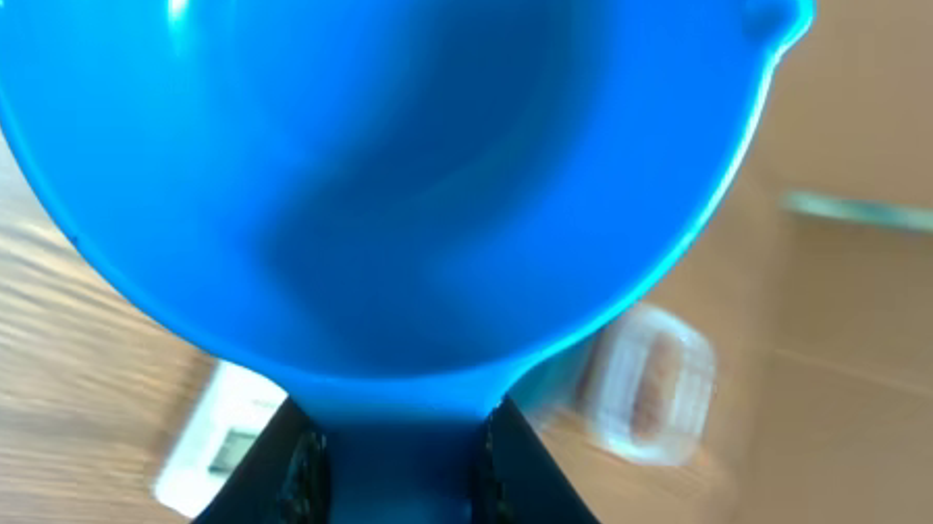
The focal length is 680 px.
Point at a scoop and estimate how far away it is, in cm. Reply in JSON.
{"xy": [379, 36], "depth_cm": 11.7}
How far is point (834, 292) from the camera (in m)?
0.912
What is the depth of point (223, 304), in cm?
8.4
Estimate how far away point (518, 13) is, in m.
0.115
